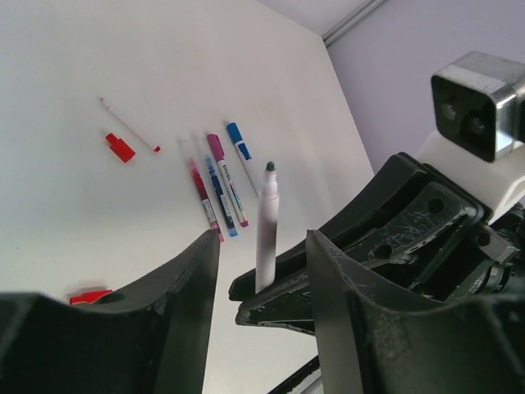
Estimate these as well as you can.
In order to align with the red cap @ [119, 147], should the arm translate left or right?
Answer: left
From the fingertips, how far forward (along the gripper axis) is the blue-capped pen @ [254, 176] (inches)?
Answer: 10.2 inches
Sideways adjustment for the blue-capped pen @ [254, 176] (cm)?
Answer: left 1.2 centimetres
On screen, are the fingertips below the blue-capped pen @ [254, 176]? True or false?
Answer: true
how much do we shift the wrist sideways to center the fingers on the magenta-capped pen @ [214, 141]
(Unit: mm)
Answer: left 68 millimetres
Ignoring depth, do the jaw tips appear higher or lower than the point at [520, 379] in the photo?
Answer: higher
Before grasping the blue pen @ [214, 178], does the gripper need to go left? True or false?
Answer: true
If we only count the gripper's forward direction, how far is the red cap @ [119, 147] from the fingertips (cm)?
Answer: 18.7 centimetres
